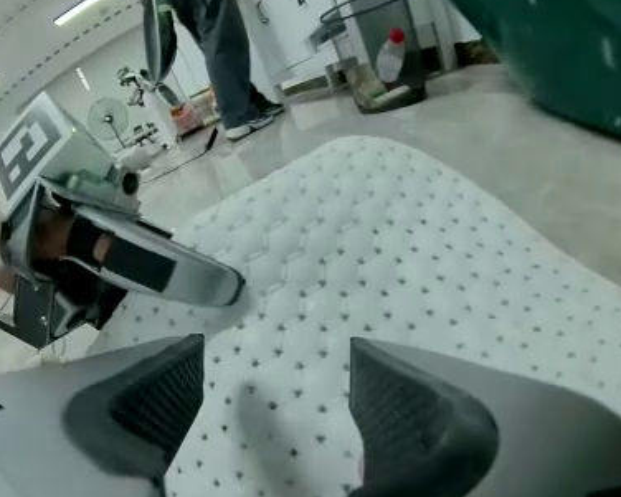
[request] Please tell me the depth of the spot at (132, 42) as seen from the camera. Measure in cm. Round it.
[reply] It's about 320 cm away.
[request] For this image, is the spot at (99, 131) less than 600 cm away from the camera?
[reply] yes
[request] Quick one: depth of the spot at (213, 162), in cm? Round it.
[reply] The depth is 80 cm.
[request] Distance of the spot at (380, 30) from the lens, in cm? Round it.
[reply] Around 44 cm.
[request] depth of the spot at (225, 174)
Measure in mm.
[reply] I'd estimate 610 mm.
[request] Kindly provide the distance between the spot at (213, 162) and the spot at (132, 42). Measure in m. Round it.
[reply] Looks like 5.44 m.
